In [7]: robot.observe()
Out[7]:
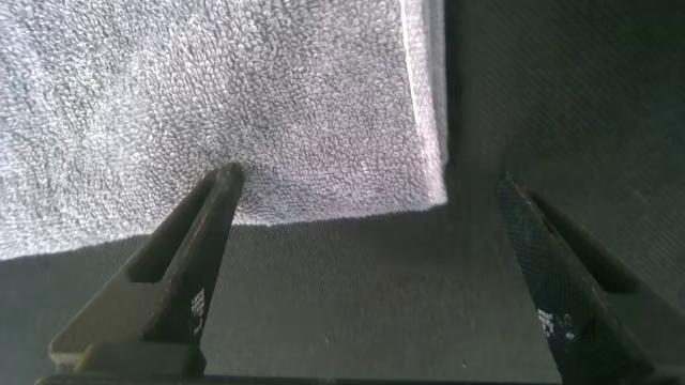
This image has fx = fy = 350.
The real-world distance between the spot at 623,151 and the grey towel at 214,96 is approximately 0.147 meters.
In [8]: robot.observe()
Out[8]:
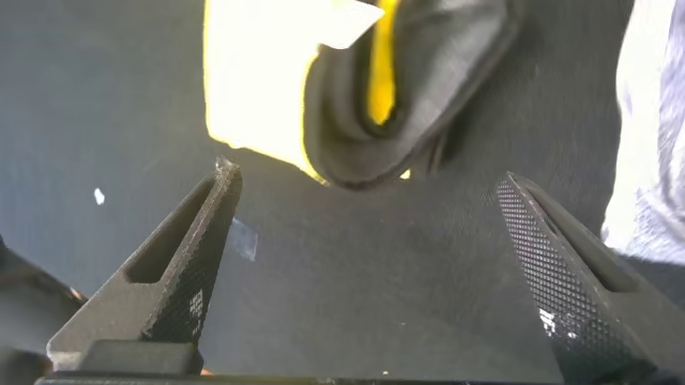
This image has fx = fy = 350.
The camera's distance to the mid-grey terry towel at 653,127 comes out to 0.126 meters.
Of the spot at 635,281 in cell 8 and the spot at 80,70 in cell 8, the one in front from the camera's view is the spot at 635,281 in cell 8.
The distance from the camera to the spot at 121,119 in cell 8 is 0.321 meters.
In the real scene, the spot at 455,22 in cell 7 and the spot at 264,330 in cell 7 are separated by 0.173 meters, point to point.
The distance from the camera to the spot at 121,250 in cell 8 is 0.358 meters.
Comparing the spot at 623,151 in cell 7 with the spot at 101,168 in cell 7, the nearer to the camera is the spot at 623,151 in cell 7.
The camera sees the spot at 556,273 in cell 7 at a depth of 0.090 meters.
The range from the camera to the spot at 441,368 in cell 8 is 0.217 meters.
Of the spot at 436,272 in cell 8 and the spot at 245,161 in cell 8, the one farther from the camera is the spot at 245,161 in cell 8.
